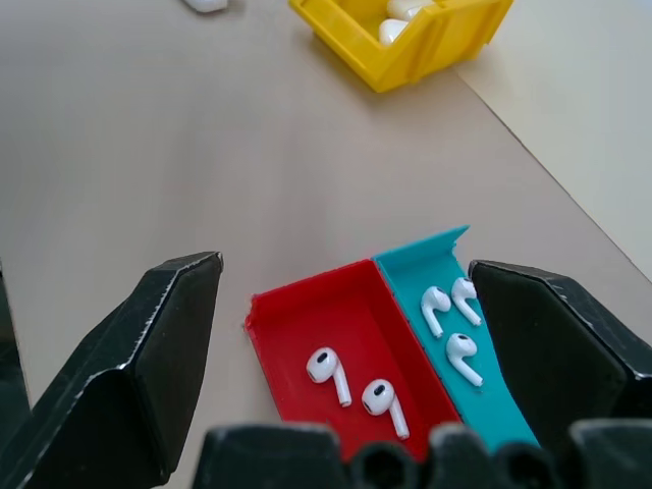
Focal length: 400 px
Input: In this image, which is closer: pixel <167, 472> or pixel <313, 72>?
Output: Pixel <167, 472>
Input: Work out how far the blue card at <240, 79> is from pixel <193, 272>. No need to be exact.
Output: I can't answer that: there isn't a blue card in the photo.
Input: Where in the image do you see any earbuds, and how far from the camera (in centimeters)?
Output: <339, 380>, 21 centimeters
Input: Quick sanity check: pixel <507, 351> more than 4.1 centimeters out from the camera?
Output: Yes
